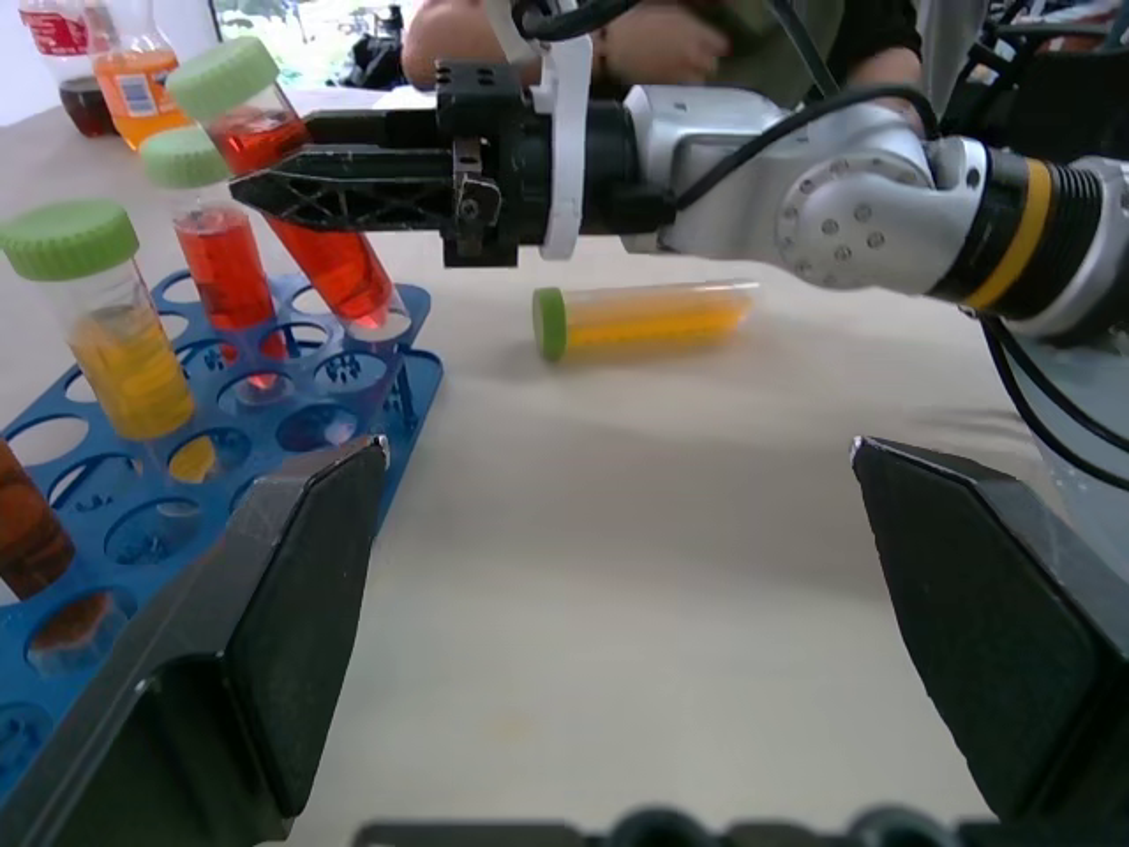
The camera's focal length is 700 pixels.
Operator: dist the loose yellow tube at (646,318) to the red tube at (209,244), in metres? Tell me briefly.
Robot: Roughly 0.205m.
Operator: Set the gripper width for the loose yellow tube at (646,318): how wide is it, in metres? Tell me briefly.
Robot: About 0.035m, judging by the image.
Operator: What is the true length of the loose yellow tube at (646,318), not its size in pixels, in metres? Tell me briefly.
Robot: Roughly 0.113m.
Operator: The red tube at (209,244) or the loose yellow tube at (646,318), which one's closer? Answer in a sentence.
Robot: The red tube is closer to the camera.
